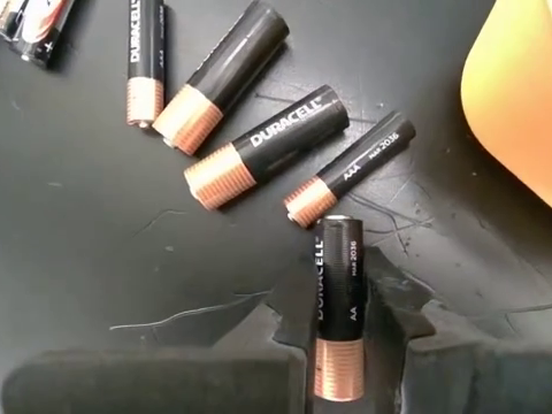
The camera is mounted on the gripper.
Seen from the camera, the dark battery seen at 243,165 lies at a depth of 10.6 centimeters.
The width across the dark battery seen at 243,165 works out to 1.4 centimeters.
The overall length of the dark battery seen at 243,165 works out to 5.1 centimeters.
